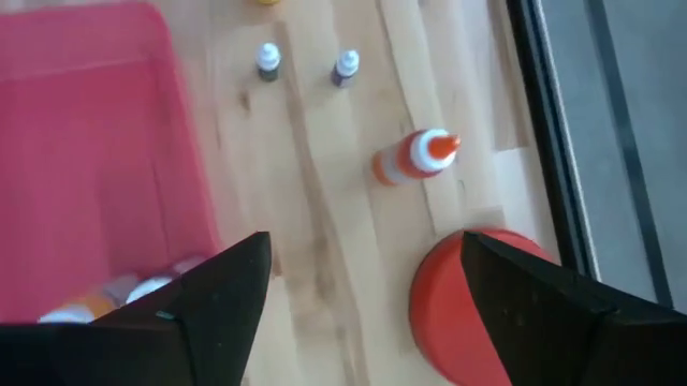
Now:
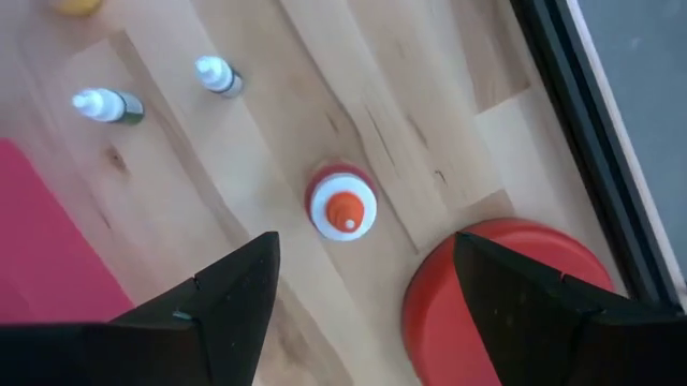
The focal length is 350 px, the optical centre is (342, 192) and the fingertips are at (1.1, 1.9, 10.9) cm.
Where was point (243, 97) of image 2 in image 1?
[348, 90]
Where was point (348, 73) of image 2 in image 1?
[419, 99]
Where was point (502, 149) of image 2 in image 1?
[505, 179]
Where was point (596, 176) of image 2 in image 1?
[561, 211]
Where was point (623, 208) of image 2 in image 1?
[575, 233]
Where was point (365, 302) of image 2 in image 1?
[388, 263]
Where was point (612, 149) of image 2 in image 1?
[574, 197]
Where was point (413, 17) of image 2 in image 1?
[467, 77]
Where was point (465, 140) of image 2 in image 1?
[483, 165]
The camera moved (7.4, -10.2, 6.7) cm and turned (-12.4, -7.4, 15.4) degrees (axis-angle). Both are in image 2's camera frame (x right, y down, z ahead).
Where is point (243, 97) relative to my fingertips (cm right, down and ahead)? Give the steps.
Match in image 1: (348, 90)
Lens distortion: small
With the camera's turn undone = (348, 90) rotated by (12.4, 7.4, -15.4) degrees = (355, -3)
Parallax in x = 355 - 243 = 112 px
Pixels from centre = 355 - 342 = 13 px
Depth = (focal length * move right - pixels from centre * move ahead) / parallax = (350 * 7.4 - 13 * 6.7) / 112 = (2590 - 87.1) / 112 = 2502.9 / 112 = 22.3 cm
Right of the camera = (x - centre x) * depth / focal length = (243 - 342) * 22.3 / 350 = -6.3 cm
Down from the camera = (y - centre y) * depth / focal length = (97 - 192) * 22.3 / 350 = -6.1 cm
Offset = (right, down, depth) - fingertips = (-6.3, -6.1, 22.3) - (1.1, 1.9, 10.9) = (-7.4, -8.0, 11.4) cm
Between the fingers? no
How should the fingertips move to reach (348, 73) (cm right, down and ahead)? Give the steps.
Match in image 1: (419, 99)
Lens distortion: small
With the camera's turn undone = (419, 99) rotated by (12.4, 7.4, -15.4) degrees = (435, -20)
Parallax in y = -20 - 73 = -93 px
Pixels from centre = -20 - 192 = -212 px
Depth = (focal length * move down - pixels from centre * move ahead) / parallax = (350 * (-10.2) - (-212) * 6.7) / (-93) = (-3570 - (-1420.4)) / (-93) = -2149.6 / (-93) = 23.1 cm
Right of the camera = (x - centre x) * depth / focal length = (348 - 342) * 23.1 / 350 = 0.4 cm
Down from the camera = (y - centre y) * depth / focal length = (73 - 192) * 23.1 / 350 = -7.9 cm
Offset = (right, down, depth) - fingertips = (0.4, -7.9, 23.1) - (1.1, 1.9, 10.9) = (-0.7, -9.8, 12.2) cm
Between the fingers? no
